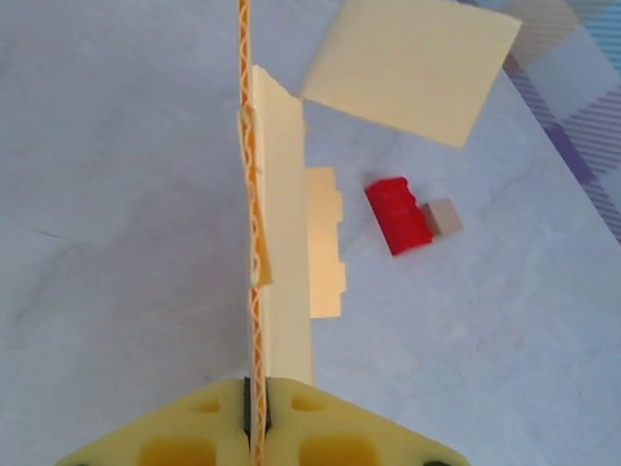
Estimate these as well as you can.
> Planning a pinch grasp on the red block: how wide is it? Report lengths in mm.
33 millimeters.
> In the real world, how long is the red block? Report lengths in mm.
62 millimeters.
